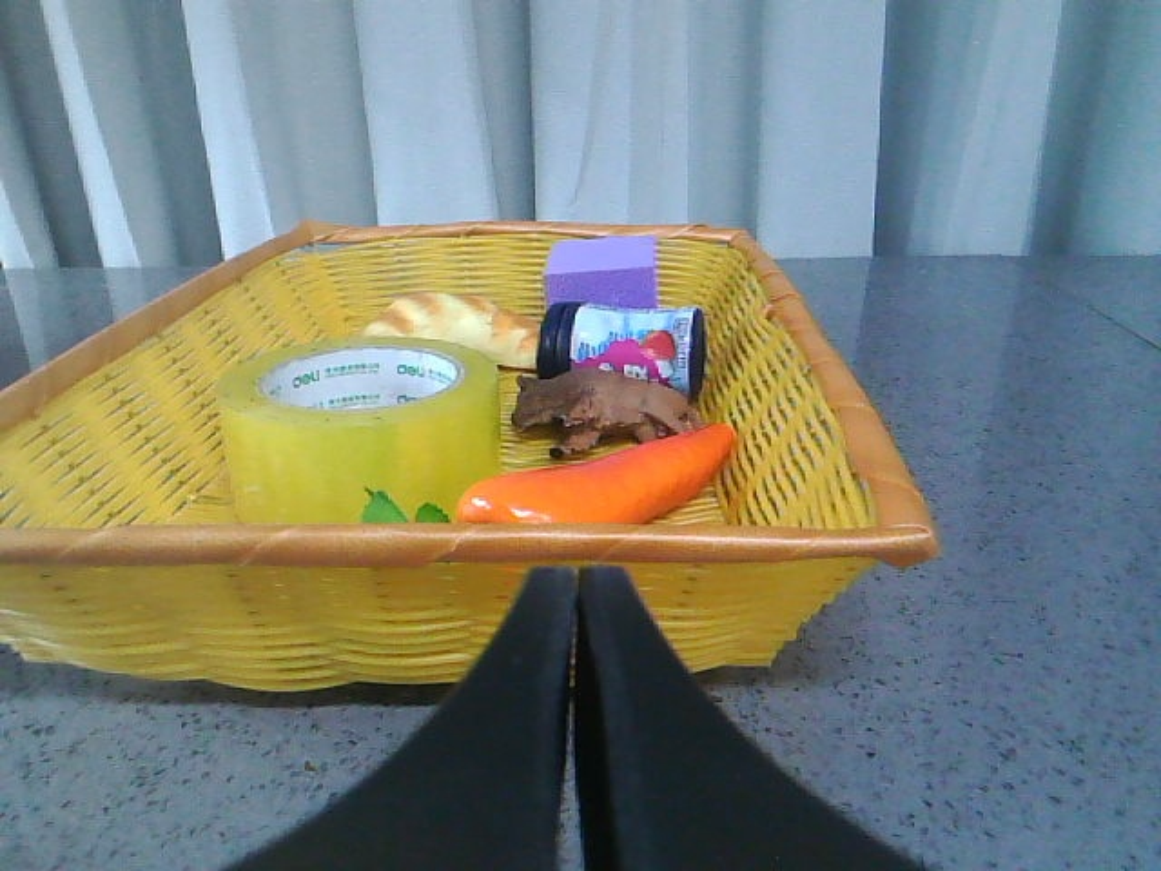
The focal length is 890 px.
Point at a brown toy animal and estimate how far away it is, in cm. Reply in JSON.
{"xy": [599, 405], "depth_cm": 39.3}
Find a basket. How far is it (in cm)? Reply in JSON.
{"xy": [436, 543], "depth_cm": 20.7}
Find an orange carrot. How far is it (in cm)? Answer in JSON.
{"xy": [599, 481], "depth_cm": 30.7}
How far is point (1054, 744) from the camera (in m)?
0.250
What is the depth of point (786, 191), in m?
0.696
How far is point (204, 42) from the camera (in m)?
0.651
